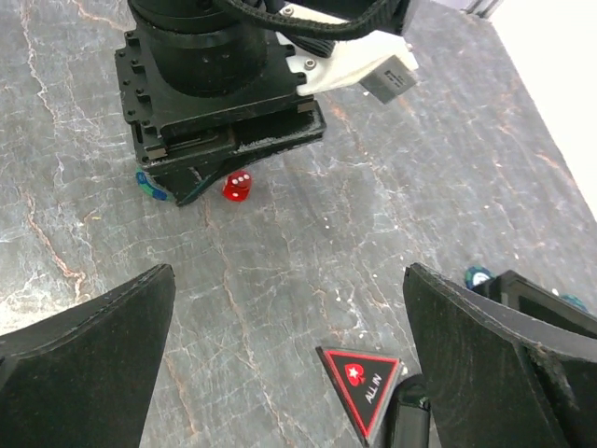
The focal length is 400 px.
(1) How far away does the spot at (x=379, y=164) sit from the point where this was shot? Tell me briefly.
Solution: It's 39.4 cm away.
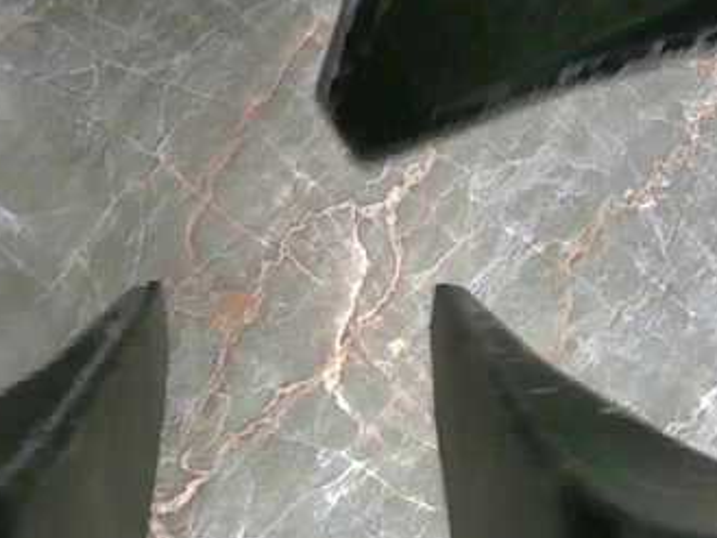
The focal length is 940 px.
(2) How far away does the spot at (x=3, y=458) sit from the point where this was shot? Tell me briefly.
Solution: It's 8.3 cm away.
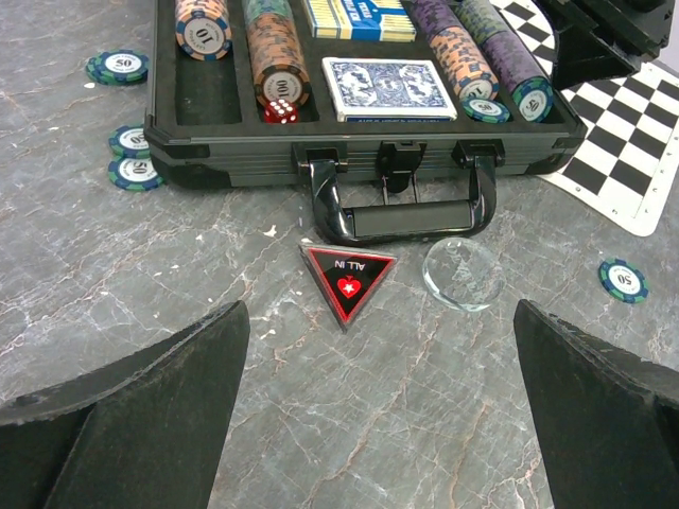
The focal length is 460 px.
(3) How far away does the spot at (x=344, y=264) sit from the point where this was shot? Tell me briefly.
Solution: It's 30.5 cm away.
